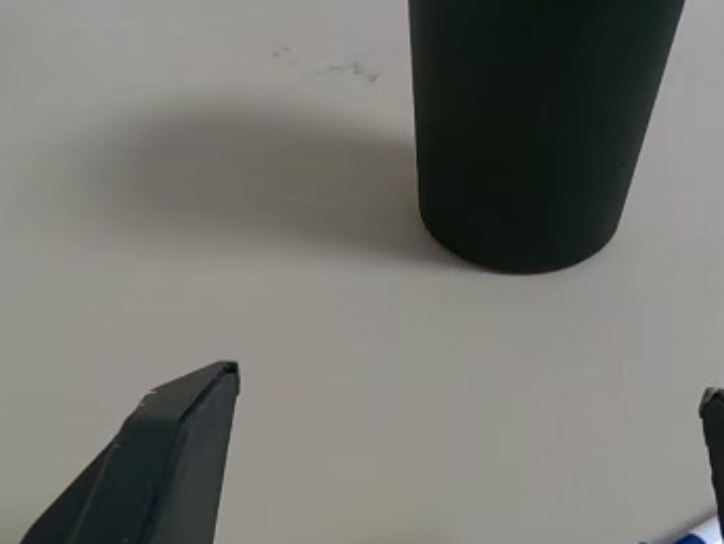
depth reading for the spot at pixel 68,42: 39.8 cm
proximity winner the spot at pixel 499,346 vs the spot at pixel 91,111: The spot at pixel 499,346
the spot at pixel 576,300 depth: 23.8 cm
larger camera distance the spot at pixel 392,250 or the spot at pixel 568,172: The spot at pixel 392,250
the spot at pixel 603,300 camera distance: 23.7 cm
